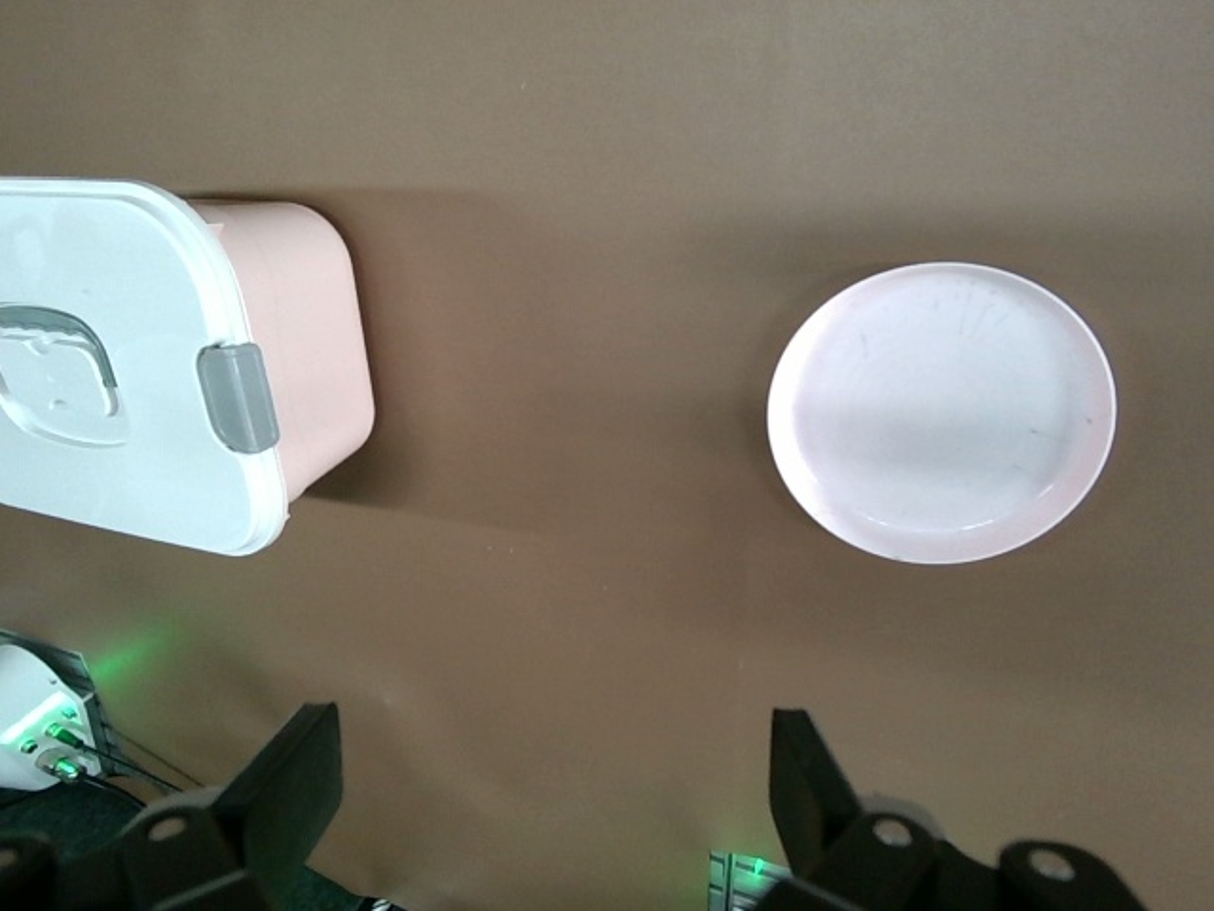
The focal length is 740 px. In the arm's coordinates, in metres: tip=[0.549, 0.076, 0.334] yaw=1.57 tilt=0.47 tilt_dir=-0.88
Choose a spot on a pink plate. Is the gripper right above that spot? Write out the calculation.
Pink plate: at (943, 412)
Going straight down, the gripper lands at: (784, 355)
Gap right in the picture ≈ 0.093 m
Gap up in the picture ≈ -0.030 m
Picture right, in the arm's axes = (cos(yaw), sin(yaw)) = (cos(1.57), sin(1.57)) = (0.001, 1.000)
Picture up, in the arm's axes = (-sin(yaw), cos(yaw)) = (-1.000, 0.001)
Move = gap right * picture right + gap up * picture up = 0.093 * (0.001, 1.000) + (-0.030) * (-1.000, 0.001) = (0.030, 0.093) m
Target = tip + move = (0.549, 0.076) + (0.030, 0.093) = (0.579, 0.169) m
Length of the move = sqrt(0.030^2 + 0.093^2) = 0.098 m
Lined up (within 0.02 m)? 0.098 >= 0.02, so no
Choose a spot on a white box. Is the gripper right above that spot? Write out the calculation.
White box: at (114, 382)
Going straight down, the gripper lands at: (784, 355)
Gap right in the picture ≈ -0.393 m
Gap up in the picture ≈ -0.015 m
Picture right, in the arm's axes = (cos(yaw), sin(yaw)) = (cos(1.57), sin(1.57)) = (0.001, 1.000)
Picture up, in the arm's axes = (-sin(yaw), cos(yaw)) = (-1.000, 0.001)
Move = gap right * picture right + gap up * picture up = -0.393 * (0.001, 1.000) + (-0.015) * (-1.000, 0.001) = (0.015, -0.393) m
Target = tip + move = (0.549, 0.076) + (0.015, -0.393) = (0.564, -0.317) m
Length of the move = sqrt(0.015^2 + (-0.393)^2) = 0.393 m
Lined up (within 0.02 m)? 0.393 >= 0.02, so no
